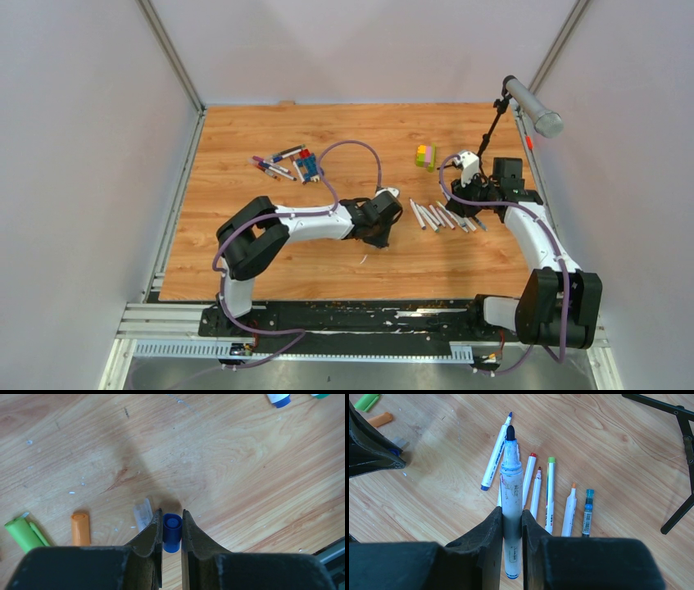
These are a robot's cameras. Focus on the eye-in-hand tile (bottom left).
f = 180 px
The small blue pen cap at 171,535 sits 1.0 inches from the gripper's fingertips.
